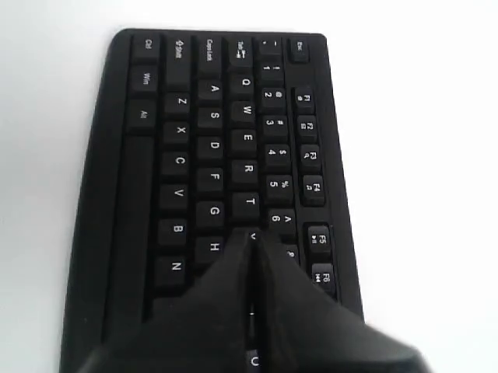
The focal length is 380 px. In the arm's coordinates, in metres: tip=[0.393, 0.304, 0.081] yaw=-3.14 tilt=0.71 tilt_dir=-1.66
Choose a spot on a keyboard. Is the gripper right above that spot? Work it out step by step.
Keyboard: pixel (215, 137)
Spot straight below the gripper: (232, 291)
Offset right in the image: about -0.014 m
Offset up in the image: about 0.082 m
Image right, in the arm's axes = (cos(yaw), sin(yaw)) = (cos(-3.14), sin(-3.14)) = (-1.000, -0.002)
Image up, in the arm's axes = (-sin(yaw), cos(yaw)) = (0.002, -1.000)
Move = offset right * image right + offset up * image up = -0.014 * (-1.000, -0.002) + 0.082 * (0.002, -1.000) = (0.014, -0.082) m
Goal = tip + move = (0.393, 0.304) + (0.014, -0.082) = (0.407, 0.222) m
Length of the move = sqrt(0.014^2 + (-0.082)^2) = 0.083 m
Lined up (within 0.02 m)? 0.083 >= 0.02, so no
